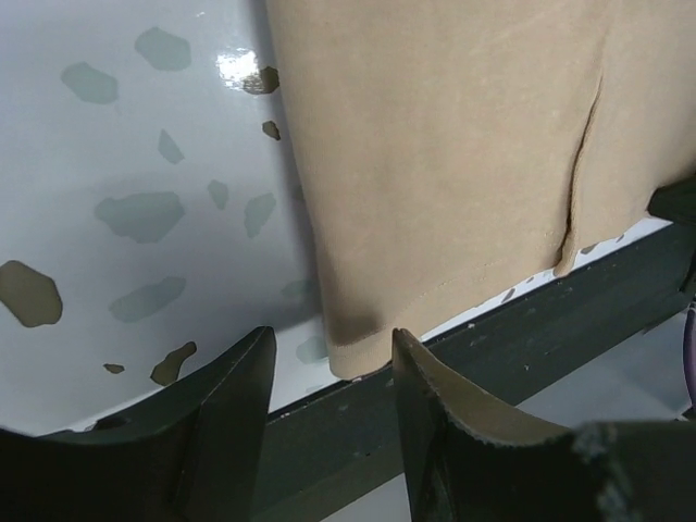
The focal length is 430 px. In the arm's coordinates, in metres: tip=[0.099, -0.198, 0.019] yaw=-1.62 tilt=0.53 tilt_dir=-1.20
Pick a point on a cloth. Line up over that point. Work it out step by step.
Cloth: at (480, 140)
Going straight down, the gripper lands at: (325, 326)
Gap right in the picture ≈ 0.062 m
Gap up in the picture ≈ 0.056 m
Picture right, in the arm's axes = (cos(yaw), sin(yaw)) = (cos(-1.62), sin(-1.62)) = (-0.049, -0.999)
Picture up, in the arm's axes = (-sin(yaw), cos(yaw)) = (0.999, -0.049)
Move = gap right × picture right + gap up × picture up = 0.062 × (-0.049, -0.999) + 0.056 × (0.999, -0.049) = (0.053, -0.065) m
New position = tip + move = (0.099, -0.198) + (0.053, -0.065) = (0.152, -0.263) m
Distance to move = √(0.053² + (-0.065)²) = 0.084 m
Lined up to begin with (within 0.02 m)? 0.084 ≥ 0.02, so no
